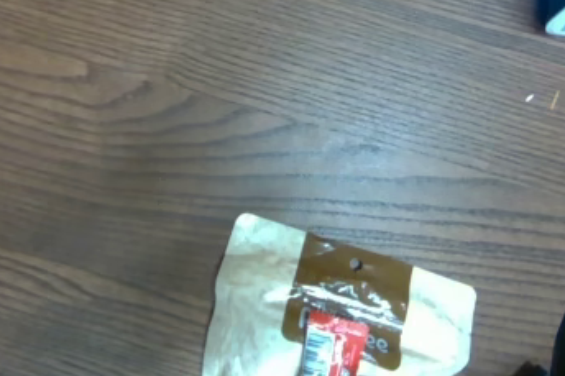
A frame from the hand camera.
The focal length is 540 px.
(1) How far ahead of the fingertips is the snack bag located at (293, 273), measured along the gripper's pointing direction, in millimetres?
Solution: 183 millimetres
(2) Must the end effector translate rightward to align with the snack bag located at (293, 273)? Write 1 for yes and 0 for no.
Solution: 1
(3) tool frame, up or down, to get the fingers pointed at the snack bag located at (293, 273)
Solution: down
